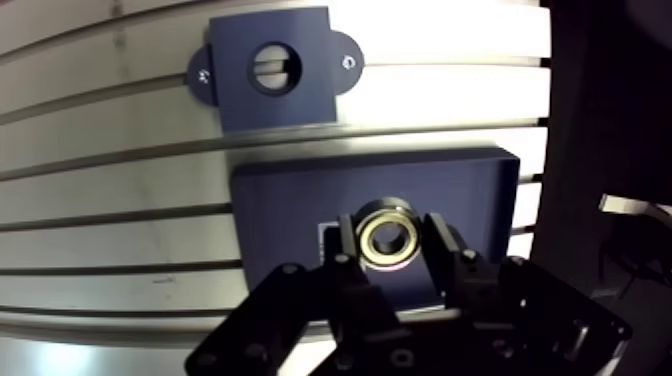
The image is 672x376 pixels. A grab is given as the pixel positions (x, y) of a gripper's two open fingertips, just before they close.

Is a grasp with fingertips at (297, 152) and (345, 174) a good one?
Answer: No

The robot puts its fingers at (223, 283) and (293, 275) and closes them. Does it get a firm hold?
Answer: No

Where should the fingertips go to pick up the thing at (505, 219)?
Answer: [[381, 140], [381, 176]]

